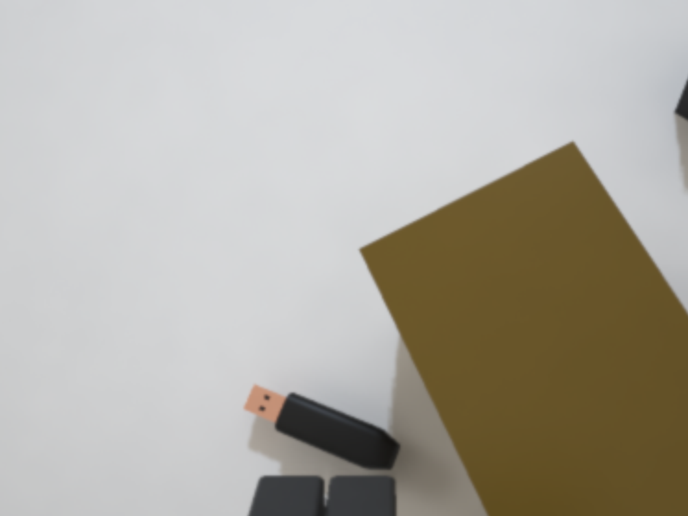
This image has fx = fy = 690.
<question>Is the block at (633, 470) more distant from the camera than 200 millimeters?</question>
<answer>no</answer>
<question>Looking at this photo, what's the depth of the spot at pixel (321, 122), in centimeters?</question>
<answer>24.3 centimeters</answer>
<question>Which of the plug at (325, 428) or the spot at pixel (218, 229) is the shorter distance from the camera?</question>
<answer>the plug at (325, 428)</answer>
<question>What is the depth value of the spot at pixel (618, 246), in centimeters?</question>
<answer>14.2 centimeters</answer>
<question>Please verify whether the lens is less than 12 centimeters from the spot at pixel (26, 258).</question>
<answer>no</answer>
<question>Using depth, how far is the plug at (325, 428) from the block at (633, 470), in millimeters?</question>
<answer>90 millimeters</answer>
